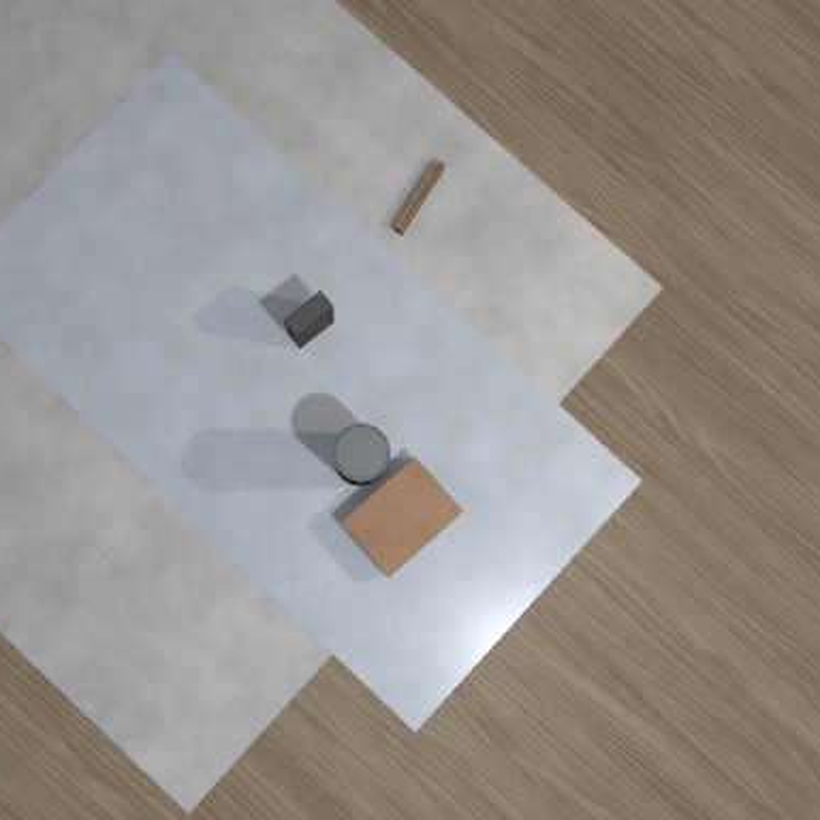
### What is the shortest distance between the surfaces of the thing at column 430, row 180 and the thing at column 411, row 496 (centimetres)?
approximately 23.4cm

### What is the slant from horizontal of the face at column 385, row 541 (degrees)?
approximately 0 degrees

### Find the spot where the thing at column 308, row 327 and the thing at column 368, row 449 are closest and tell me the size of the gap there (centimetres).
approximately 10.5cm

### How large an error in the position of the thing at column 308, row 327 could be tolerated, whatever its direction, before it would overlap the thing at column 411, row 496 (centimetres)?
approximately 16.1cm

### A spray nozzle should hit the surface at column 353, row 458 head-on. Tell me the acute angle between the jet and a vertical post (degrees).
approximately 1 degree

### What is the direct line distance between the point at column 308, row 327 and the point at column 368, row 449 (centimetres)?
approximately 14.9cm

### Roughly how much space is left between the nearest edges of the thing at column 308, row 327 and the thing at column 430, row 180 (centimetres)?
approximately 11.1cm

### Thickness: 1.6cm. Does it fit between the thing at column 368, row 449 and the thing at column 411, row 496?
no

